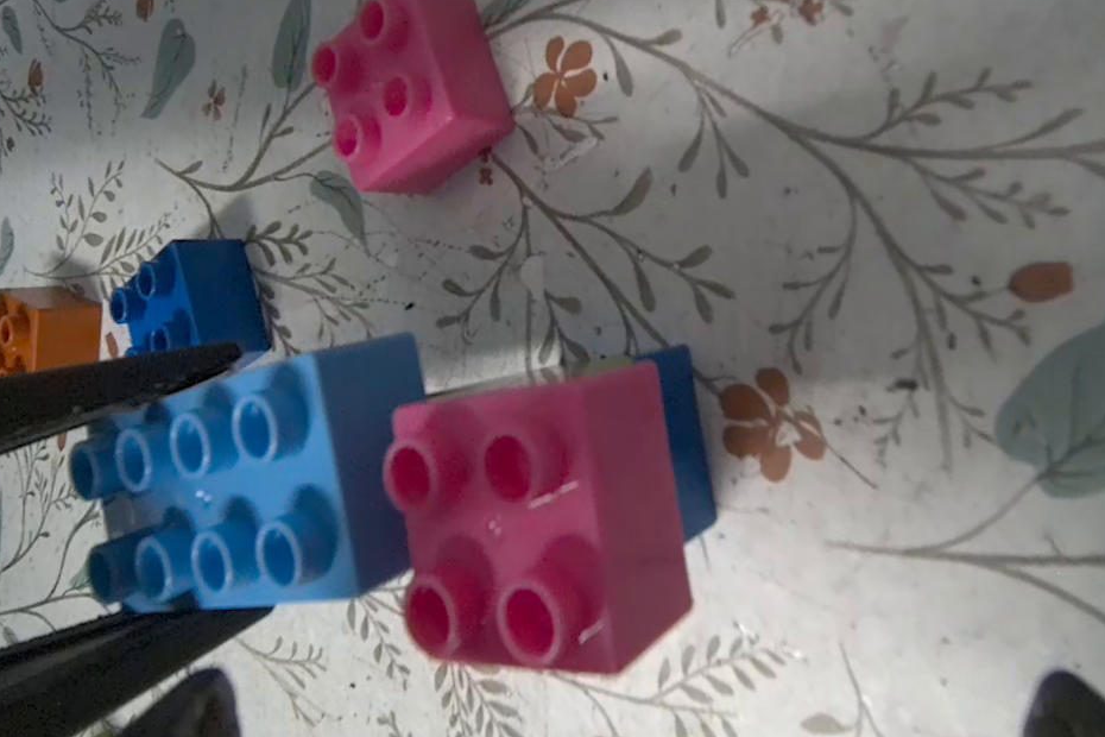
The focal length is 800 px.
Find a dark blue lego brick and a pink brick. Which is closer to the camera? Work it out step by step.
Dark blue lego brick: at (187, 298), depth: about 20.5 cm
Pink brick: at (408, 76), depth: about 15.4 cm
Compare the depths: 15.4 < 20.5
Closer to the camera: pink brick
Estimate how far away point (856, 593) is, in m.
0.13
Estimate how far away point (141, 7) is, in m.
0.25
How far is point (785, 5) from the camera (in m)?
0.14
